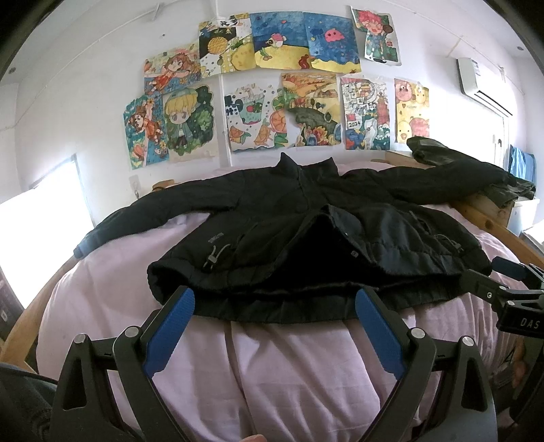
- Estimate the distance between the camera and the surface at x=378, y=73. Answer in a sentence.
- That's 716mm.
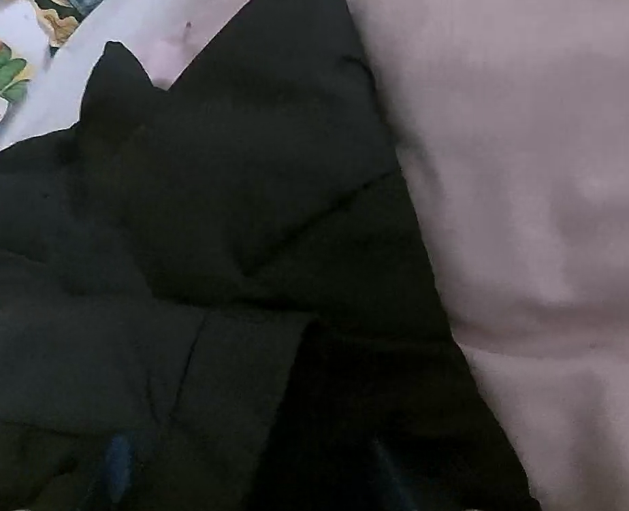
- Estimate the distance between the camera and the surface at x=558, y=195. Answer in a sentence.
- That's 111mm.
